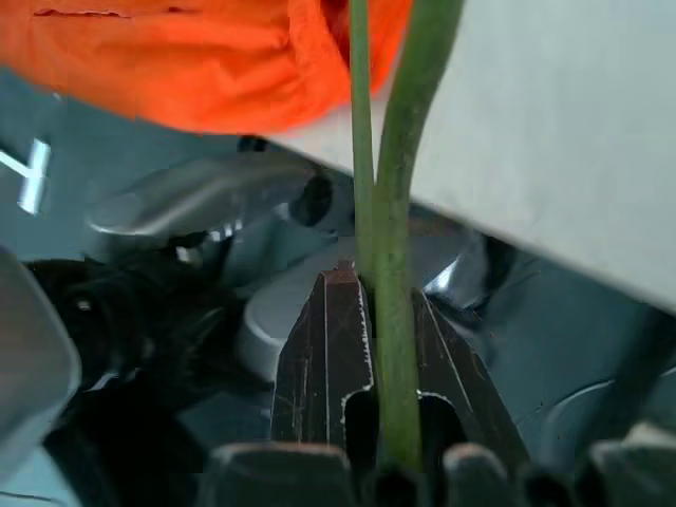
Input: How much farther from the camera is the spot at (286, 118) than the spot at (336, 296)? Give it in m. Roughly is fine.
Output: 0.13
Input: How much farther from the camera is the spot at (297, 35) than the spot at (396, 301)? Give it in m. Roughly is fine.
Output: 0.12
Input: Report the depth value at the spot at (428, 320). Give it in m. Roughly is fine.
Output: 0.07
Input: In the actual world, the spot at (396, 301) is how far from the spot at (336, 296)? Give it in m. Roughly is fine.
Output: 0.01
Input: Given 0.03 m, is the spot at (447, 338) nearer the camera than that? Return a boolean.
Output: False
